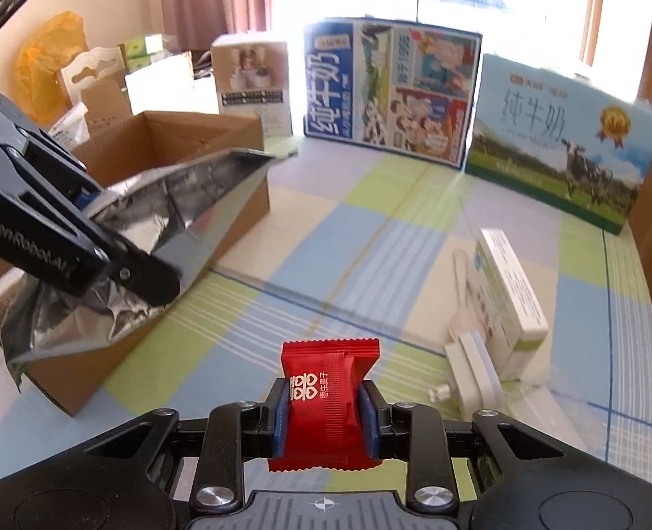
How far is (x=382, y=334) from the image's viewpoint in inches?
13.01

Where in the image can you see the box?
(185, 153)

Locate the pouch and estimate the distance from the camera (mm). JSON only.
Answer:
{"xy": [166, 218], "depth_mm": 163}

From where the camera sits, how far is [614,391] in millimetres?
265

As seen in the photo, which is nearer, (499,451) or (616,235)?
(499,451)

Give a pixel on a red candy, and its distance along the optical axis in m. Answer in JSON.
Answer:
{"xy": [327, 392], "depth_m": 0.132}

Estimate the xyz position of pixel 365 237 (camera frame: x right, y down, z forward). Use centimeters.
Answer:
(4.6, -3.2, 43.3)

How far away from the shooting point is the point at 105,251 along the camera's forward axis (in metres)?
0.13

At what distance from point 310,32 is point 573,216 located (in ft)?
1.62

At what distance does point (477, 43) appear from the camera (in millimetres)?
412

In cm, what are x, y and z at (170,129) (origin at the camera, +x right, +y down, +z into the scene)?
(-20.9, -18.8, 45.1)

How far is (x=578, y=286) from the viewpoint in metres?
0.37

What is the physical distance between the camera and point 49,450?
0.22 m

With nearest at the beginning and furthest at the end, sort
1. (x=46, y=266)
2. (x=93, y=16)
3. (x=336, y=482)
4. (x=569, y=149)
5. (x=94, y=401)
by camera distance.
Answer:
(x=46, y=266), (x=336, y=482), (x=94, y=401), (x=569, y=149), (x=93, y=16)

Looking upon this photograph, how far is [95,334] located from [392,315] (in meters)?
0.26

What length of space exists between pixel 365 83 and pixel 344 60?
0.05 metres

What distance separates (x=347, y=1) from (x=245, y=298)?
303.3 centimetres

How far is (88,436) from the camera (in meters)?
0.24

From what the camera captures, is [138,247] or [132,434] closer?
[132,434]

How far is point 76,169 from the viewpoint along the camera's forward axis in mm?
169
